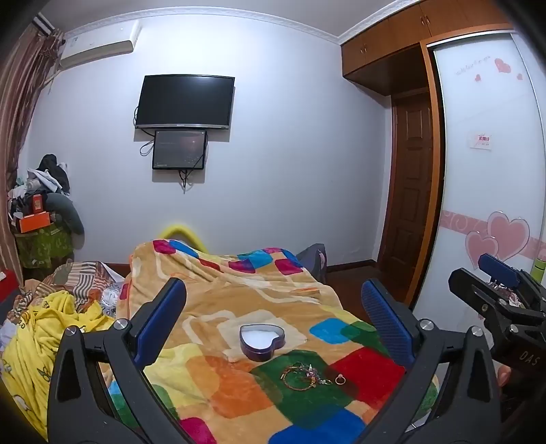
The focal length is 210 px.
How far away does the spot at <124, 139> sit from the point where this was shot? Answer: Depth: 123.7 cm.
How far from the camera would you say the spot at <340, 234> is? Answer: It's roughly 207.7 cm from the lens.
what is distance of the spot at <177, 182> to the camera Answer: Close to 146.9 cm.
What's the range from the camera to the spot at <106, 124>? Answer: 114.2 cm.
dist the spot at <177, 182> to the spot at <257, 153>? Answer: They're about 66.9 cm apart.
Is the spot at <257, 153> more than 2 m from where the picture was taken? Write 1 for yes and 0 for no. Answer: 0
